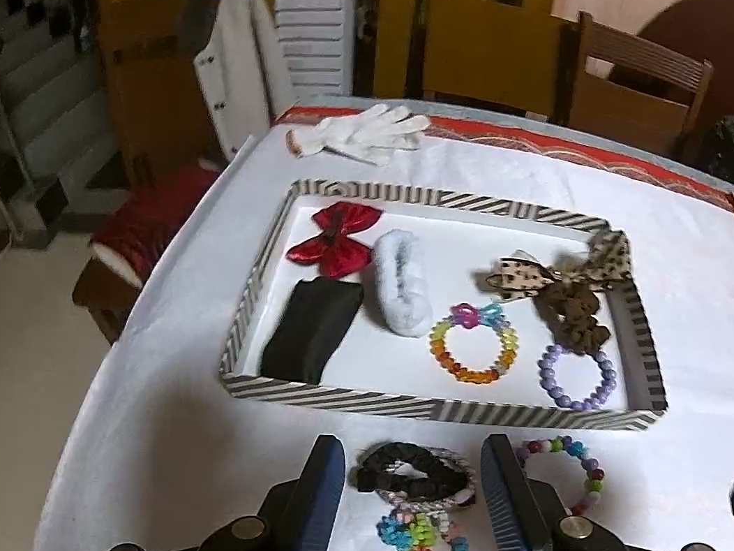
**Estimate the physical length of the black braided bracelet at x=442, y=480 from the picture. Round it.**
7 cm

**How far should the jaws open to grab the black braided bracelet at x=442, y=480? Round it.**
4 cm

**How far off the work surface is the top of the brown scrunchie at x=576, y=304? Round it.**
4 cm

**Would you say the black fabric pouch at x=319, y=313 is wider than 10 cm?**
Nope

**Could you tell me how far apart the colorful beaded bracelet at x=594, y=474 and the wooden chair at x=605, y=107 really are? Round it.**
93 cm

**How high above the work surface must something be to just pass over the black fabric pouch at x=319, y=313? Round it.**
3 cm

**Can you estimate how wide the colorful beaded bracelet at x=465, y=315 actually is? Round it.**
7 cm

